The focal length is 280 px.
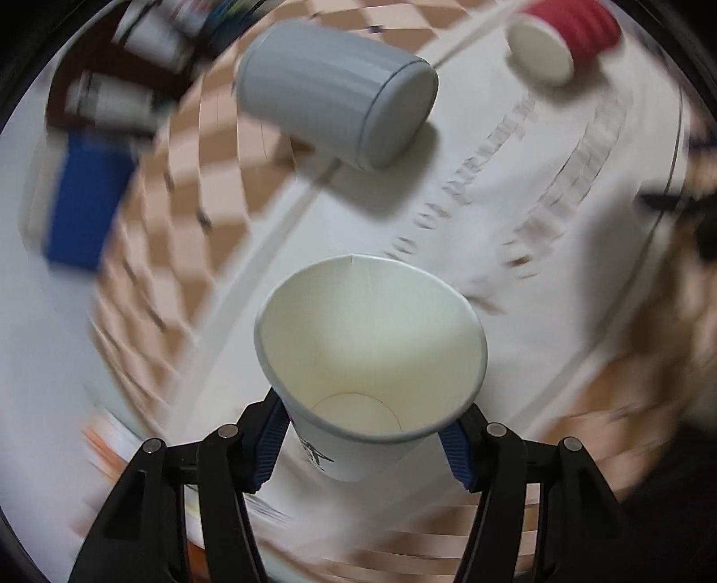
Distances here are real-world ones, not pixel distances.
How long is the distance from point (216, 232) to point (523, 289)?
0.25 meters

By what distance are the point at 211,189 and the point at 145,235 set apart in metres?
0.12

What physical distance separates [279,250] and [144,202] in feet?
0.70

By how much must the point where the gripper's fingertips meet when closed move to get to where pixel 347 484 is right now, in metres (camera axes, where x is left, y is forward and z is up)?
(0.010, 0.080, -0.130)

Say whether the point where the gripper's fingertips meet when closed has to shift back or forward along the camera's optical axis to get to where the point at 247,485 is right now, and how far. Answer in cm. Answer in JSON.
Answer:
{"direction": "back", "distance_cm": 6.9}

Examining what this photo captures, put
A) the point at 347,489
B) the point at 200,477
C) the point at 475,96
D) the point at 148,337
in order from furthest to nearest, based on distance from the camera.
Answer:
the point at 148,337, the point at 347,489, the point at 475,96, the point at 200,477

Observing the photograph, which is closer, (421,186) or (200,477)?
(200,477)

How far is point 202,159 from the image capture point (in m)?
0.21

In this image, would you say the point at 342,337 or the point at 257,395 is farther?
the point at 257,395

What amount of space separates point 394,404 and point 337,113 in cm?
15.2

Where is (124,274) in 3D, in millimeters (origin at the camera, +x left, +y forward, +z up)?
(300, 256, 36)

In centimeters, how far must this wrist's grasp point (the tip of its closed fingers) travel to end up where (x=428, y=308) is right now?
4.6

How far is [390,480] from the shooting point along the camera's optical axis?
201 millimetres

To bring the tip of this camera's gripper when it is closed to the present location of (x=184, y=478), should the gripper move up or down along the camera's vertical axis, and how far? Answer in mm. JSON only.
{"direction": "down", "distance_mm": 18}

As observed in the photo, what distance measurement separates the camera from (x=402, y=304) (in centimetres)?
12.1

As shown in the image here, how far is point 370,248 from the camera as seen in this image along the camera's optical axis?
187mm

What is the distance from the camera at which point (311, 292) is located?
11.0 centimetres

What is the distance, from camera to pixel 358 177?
183 mm

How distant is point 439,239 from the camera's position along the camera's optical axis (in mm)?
176

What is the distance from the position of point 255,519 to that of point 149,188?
0.42 metres

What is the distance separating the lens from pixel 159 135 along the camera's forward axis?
0.23 m

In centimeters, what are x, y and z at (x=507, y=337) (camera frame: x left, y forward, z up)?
(-10.3, 17.1, -2.5)

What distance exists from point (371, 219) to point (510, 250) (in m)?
0.10

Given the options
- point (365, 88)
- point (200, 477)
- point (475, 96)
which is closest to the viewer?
point (200, 477)

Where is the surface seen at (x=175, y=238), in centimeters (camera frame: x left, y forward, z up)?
(18.4, 22.7, 6.4)

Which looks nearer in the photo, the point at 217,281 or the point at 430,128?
the point at 430,128

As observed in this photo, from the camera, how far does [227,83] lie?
201 mm
